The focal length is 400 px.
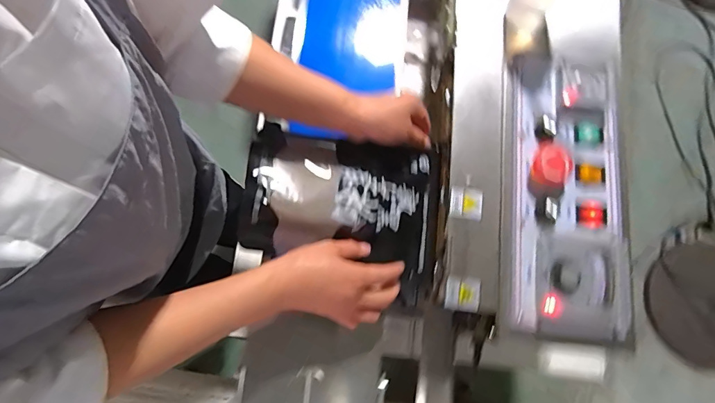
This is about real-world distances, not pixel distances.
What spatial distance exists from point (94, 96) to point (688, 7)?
82.95 inches

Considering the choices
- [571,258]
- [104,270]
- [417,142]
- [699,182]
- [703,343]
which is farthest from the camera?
[699,182]

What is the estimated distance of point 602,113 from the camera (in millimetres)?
425

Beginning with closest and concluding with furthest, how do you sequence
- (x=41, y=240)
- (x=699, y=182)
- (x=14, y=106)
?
(x=14, y=106) → (x=41, y=240) → (x=699, y=182)

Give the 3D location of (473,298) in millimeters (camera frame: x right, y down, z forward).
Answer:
(112, 94, 390)

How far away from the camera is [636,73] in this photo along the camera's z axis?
1.506 meters

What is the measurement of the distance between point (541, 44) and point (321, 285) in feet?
1.217

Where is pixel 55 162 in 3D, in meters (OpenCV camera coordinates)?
(-0.165, -0.021, 0.221)

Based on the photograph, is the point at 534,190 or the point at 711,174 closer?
the point at 534,190

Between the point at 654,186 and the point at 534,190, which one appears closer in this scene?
the point at 534,190

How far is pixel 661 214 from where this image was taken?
5.038 feet

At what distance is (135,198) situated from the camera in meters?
0.267

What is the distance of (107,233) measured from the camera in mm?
251

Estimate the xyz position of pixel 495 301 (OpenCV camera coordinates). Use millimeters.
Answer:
(136, 98, 395)

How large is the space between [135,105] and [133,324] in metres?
0.193

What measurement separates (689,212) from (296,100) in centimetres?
167.0

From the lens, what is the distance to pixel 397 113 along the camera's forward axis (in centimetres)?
44.7

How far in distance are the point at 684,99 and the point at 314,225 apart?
1723 millimetres

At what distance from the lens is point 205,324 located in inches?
14.17

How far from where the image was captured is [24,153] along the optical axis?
20.9cm

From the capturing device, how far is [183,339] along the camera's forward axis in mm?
350

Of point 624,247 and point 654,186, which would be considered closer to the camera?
point 624,247

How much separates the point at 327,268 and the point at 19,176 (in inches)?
9.91
